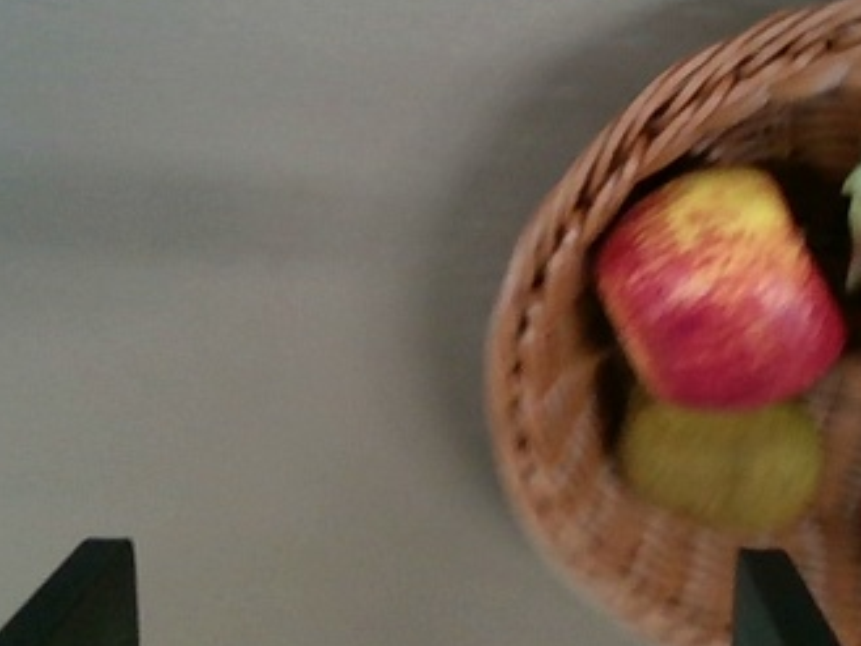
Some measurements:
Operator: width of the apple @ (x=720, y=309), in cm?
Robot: 5.9 cm
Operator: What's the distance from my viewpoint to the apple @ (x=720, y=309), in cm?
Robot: 27.9 cm
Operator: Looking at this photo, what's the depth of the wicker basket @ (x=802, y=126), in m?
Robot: 0.332 m
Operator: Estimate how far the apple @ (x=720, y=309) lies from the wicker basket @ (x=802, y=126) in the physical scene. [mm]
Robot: 86 mm
